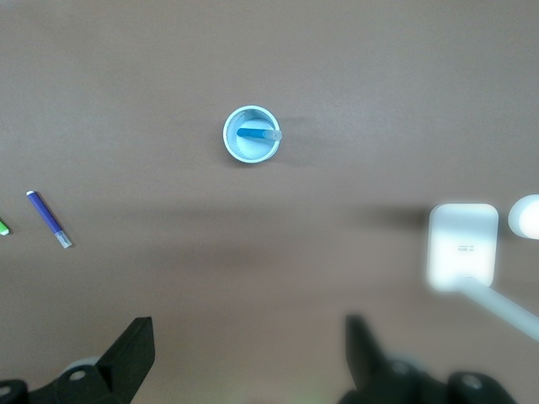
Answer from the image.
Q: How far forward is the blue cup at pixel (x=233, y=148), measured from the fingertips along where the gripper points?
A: 40.1 cm
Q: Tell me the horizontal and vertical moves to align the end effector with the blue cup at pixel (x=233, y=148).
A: left by 4.9 cm and up by 10.6 cm
